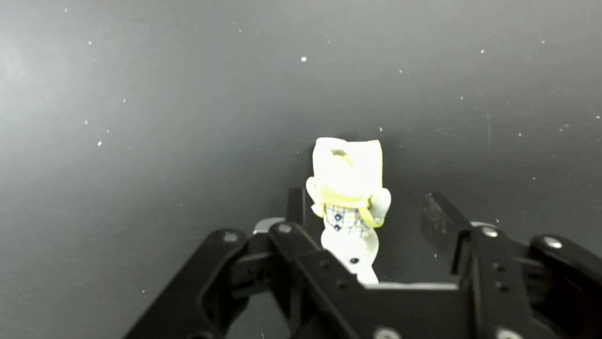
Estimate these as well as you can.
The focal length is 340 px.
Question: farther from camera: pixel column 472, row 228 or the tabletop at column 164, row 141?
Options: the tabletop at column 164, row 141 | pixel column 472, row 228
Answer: the tabletop at column 164, row 141

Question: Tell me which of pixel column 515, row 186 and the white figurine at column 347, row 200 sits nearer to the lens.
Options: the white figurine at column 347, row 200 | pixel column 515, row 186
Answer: the white figurine at column 347, row 200

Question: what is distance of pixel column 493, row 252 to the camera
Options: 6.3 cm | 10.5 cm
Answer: 10.5 cm

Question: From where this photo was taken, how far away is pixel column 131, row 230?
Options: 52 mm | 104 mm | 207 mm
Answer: 207 mm

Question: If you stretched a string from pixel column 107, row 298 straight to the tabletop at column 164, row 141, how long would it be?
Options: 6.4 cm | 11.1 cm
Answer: 11.1 cm

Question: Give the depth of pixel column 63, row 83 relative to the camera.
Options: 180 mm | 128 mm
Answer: 180 mm

